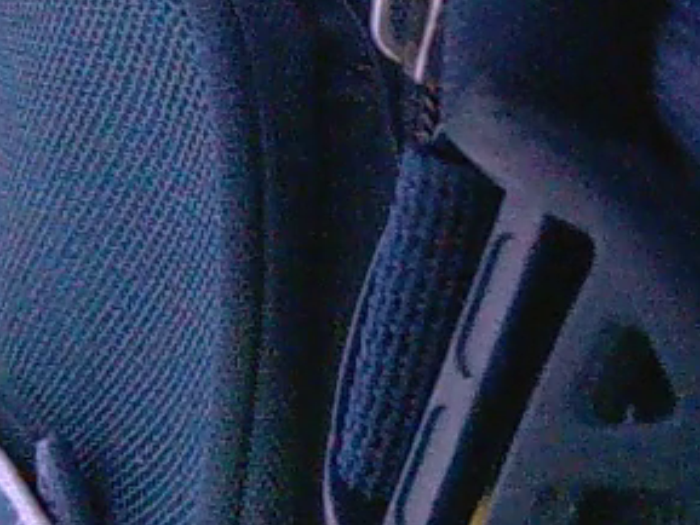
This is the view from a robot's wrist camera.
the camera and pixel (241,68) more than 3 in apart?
Yes
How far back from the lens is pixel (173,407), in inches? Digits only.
5.3
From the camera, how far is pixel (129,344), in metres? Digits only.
0.141
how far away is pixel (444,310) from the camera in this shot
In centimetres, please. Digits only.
6.9
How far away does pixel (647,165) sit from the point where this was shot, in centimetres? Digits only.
5.3
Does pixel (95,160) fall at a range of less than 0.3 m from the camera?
Yes
